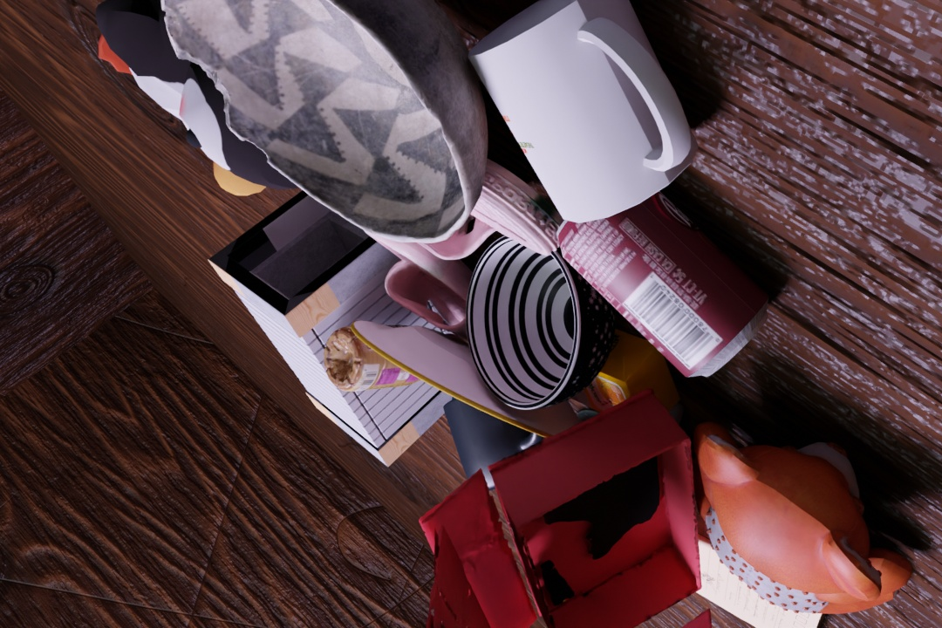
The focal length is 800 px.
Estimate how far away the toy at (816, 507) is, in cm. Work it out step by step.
Edges: (709, 422), (823, 614)
Actual span ≈ 14.5 cm
Apparent span = √((823 − 709)² + (614 − 422)²) = 223 px
Distance from the camera = focal length × actual span / apparent span = 800 × 14.5 / 223 = 52.0 cm
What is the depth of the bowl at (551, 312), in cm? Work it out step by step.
Edges: (512, 239), (514, 408)
Actual span ≈ 11.9 cm
Apparent span = √((514 − 512)² + (408 − 239)²) = 169 px
Distance from the camera = focal length × actual span / apparent span = 800 × 11.9 / 169 = 56.3 cm
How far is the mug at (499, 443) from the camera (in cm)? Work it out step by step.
Edges: (464, 474), (541, 437)
Actual span ≈ 8.5 cm
Apparent span = √((541 − 464)² + (474 − 437)²) = 85 px
Distance from the camera = focal length × actual span / apparent span = 800 × 8.5 / 85 = 80.0 cm
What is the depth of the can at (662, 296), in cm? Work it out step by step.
Edges: (564, 221), (717, 370)
Actual span ≈ 11.8 cm
Apparent span = √((717 − 564)² + (370 − 221)²) = 214 px
Distance from the camera = focal length × actual span / apparent span = 800 × 11.8 / 214 = 44.1 cm
